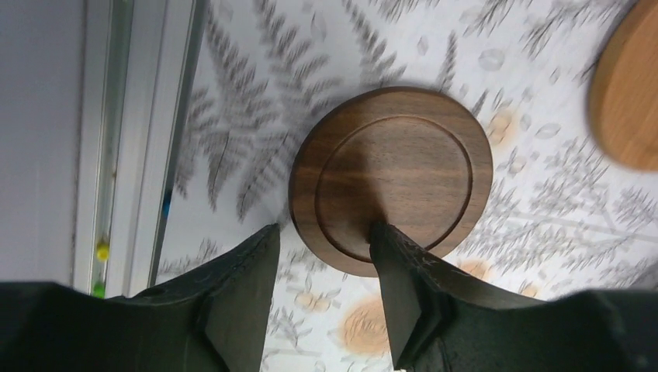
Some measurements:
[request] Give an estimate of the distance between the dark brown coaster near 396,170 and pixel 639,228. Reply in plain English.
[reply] Roughly 15.0 cm.
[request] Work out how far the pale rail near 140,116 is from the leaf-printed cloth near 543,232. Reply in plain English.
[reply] That's roughly 19.9 cm.
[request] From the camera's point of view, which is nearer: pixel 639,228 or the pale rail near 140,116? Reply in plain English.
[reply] The pale rail near 140,116 is closer.
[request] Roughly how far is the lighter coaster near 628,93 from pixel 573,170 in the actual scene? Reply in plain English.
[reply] About 3.8 cm.
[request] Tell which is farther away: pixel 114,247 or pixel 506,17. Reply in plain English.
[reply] My answer is pixel 114,247.
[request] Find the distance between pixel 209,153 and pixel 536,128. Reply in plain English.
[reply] roughly 14.1 cm
